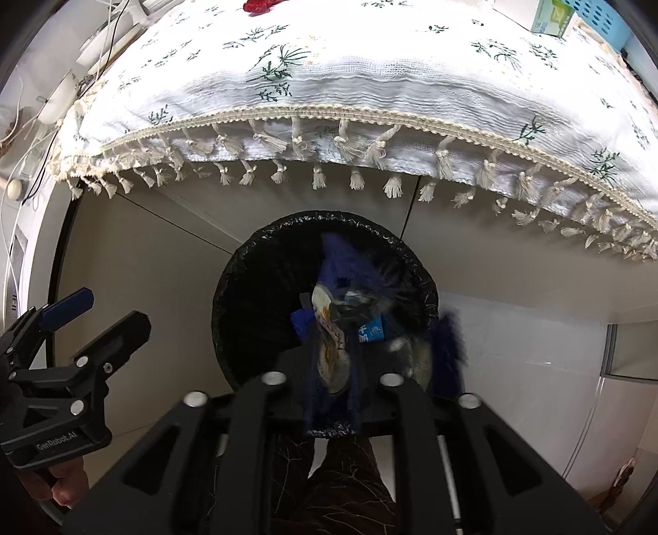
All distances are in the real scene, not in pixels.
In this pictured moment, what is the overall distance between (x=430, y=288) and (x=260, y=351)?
26.0 centimetres

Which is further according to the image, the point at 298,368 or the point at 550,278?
the point at 550,278

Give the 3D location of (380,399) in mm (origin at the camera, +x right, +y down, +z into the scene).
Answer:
(14, 40, 70)

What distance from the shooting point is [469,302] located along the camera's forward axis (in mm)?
822

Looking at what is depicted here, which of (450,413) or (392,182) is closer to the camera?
(450,413)

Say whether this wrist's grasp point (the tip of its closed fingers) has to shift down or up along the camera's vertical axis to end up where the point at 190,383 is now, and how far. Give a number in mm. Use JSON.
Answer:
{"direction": "down", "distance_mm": 278}

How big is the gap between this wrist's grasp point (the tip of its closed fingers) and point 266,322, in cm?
28.3

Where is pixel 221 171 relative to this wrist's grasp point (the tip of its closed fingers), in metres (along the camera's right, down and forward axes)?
(-0.105, -0.125, 0.074)

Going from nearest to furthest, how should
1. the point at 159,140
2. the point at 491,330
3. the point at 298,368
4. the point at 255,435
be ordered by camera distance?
the point at 255,435
the point at 298,368
the point at 159,140
the point at 491,330

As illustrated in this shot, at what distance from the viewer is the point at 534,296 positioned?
0.54 metres

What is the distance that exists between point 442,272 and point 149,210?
0.60m

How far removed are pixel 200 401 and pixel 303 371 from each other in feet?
0.12

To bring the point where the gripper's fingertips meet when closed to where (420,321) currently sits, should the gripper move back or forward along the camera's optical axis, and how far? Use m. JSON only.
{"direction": "forward", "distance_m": 0.161}

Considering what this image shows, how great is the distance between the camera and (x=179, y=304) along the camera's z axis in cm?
49.8

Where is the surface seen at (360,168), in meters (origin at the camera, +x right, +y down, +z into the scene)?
(0.019, -0.076, 0.181)

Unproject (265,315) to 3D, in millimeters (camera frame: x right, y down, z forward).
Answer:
(-109, 73, 380)

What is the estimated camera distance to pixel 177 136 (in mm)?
153

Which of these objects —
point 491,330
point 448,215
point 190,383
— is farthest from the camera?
point 491,330

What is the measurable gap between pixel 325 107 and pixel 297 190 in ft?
0.60

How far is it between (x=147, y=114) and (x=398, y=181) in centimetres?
21.2

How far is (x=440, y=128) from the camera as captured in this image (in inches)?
4.44

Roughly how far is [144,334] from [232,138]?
0.474 feet

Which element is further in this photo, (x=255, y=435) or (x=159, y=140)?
(x=159, y=140)

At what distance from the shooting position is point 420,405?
62 mm

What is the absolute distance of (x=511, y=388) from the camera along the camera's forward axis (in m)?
0.74

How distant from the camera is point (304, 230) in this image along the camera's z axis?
0.33 meters

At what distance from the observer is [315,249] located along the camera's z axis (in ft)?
1.20
